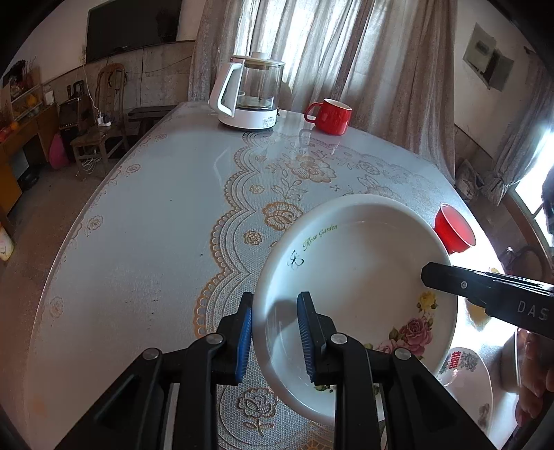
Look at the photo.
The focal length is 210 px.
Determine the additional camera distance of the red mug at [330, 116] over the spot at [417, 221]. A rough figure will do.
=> 338mm.
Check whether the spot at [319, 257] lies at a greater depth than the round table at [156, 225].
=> No.
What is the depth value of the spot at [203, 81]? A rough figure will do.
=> 1205mm.
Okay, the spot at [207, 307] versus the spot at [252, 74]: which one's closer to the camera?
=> The spot at [207, 307].
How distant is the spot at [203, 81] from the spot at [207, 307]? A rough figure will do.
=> 1706mm.
